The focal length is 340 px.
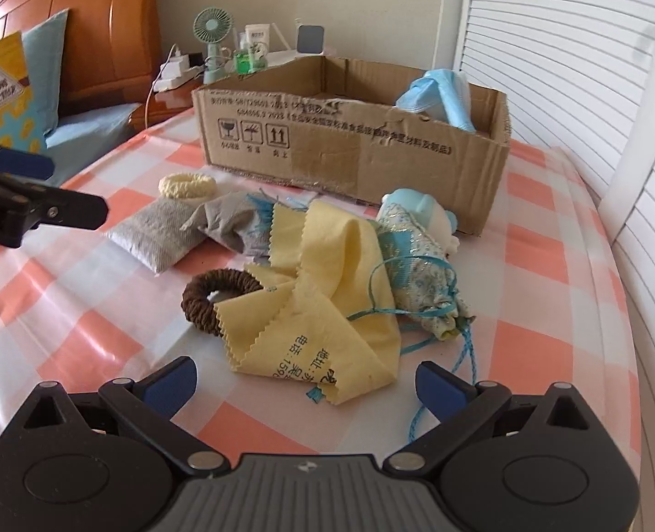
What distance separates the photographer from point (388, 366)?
158 mm

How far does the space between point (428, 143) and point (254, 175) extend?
152 millimetres

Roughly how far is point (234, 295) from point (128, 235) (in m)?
0.10

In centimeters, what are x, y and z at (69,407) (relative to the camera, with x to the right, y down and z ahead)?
(-6.2, 3.4, 6.0)

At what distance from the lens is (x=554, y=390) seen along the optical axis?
0.248ft

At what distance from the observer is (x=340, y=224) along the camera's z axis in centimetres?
17.5

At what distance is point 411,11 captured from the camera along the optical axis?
782 mm

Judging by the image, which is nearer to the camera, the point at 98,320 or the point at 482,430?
the point at 482,430

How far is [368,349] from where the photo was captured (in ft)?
0.49

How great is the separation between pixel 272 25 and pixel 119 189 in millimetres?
813

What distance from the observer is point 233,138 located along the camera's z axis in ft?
0.88

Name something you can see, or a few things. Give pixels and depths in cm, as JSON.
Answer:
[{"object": "yellow cloth", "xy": [319, 316], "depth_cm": 15.4}, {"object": "desk", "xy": [89, 335], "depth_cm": 16.3}]

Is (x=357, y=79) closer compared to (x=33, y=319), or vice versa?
(x=33, y=319)

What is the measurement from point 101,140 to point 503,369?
784 millimetres

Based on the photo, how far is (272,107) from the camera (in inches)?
9.23

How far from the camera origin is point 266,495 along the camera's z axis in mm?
46

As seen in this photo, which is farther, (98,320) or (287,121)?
(287,121)

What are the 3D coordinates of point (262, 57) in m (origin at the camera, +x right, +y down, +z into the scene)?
(-0.140, -0.480, 0.668)
